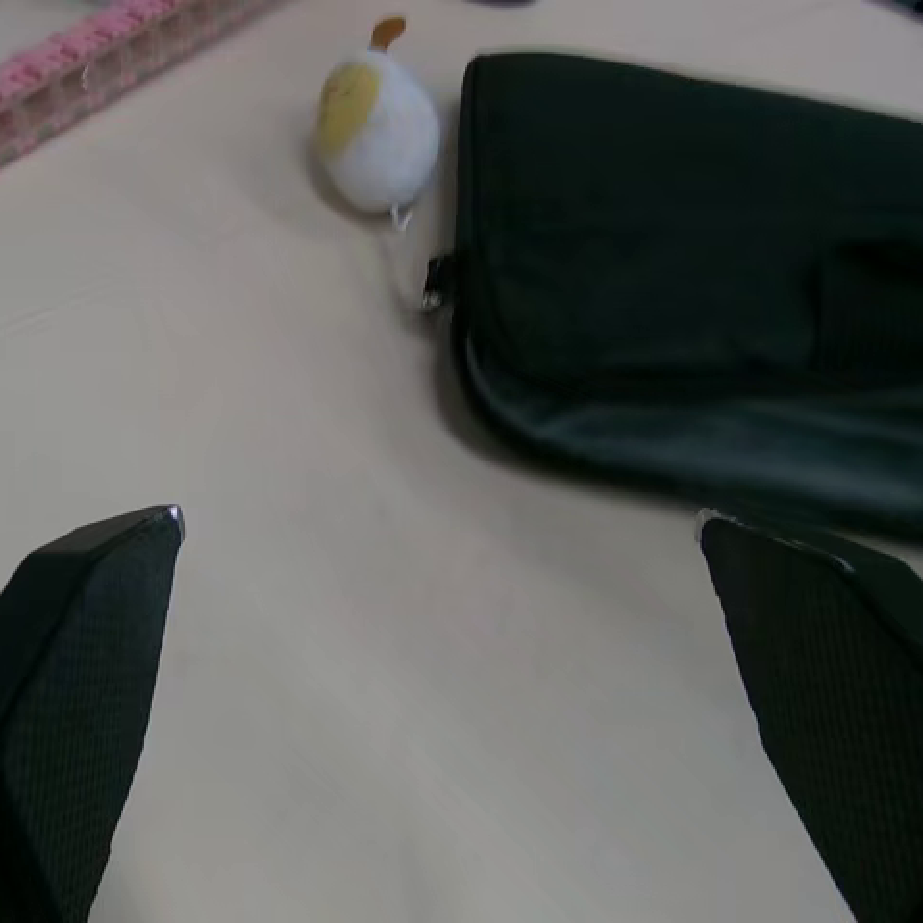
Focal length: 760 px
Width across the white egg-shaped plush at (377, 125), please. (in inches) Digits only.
2
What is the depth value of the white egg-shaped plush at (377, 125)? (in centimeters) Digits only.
35
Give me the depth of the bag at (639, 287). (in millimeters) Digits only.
294
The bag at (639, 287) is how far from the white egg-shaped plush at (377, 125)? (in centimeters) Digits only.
15
